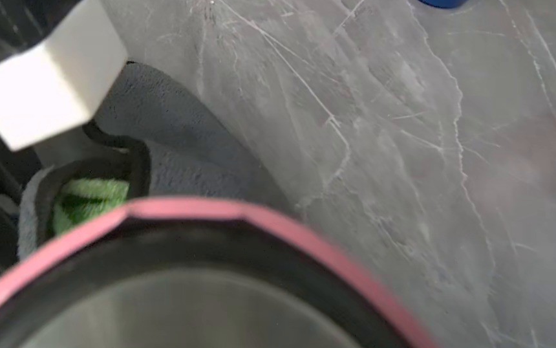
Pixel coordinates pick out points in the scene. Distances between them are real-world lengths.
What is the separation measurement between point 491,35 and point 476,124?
0.275 feet

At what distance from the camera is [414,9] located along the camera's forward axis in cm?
37.5

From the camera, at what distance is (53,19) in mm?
79

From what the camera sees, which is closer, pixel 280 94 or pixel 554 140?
pixel 280 94

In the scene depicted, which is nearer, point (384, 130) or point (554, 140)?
point (384, 130)

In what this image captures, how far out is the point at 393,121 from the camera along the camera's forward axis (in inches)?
13.07

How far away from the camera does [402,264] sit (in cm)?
29.8

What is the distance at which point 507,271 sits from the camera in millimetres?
319

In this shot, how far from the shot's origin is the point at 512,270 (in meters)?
0.32

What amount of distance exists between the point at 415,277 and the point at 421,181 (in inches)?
2.32

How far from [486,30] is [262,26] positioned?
0.18m

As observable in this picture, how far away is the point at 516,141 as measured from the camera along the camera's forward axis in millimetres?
356

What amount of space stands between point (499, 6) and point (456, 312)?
0.790ft

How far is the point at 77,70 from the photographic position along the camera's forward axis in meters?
0.09

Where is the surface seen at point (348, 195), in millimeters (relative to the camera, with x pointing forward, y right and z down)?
(303, 40, 10)

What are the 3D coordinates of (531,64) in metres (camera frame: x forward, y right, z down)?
(0.388, 0.186, -0.083)

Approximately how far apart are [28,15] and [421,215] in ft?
0.92

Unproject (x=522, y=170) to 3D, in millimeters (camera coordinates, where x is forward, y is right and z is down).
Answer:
(349, 156, -7)

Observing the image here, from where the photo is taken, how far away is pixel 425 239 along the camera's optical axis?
309 millimetres

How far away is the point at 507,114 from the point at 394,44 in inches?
3.47
